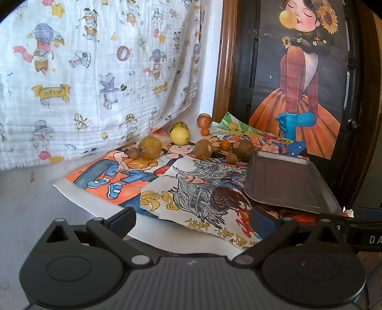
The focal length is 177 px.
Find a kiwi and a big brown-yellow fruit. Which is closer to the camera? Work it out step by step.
Kiwi: at (242, 148), depth ≈ 45.2 cm
Big brown-yellow fruit: at (149, 148), depth ≈ 37.1 cm
Depths: 37.1 < 45.2
Answer: big brown-yellow fruit
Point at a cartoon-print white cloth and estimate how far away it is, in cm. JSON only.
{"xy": [95, 72], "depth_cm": 25.6}
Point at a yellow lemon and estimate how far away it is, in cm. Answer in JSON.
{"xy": [179, 135], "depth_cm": 50.4}
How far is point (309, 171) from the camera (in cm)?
42.4
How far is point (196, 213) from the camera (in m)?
0.230
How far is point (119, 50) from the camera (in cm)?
28.2
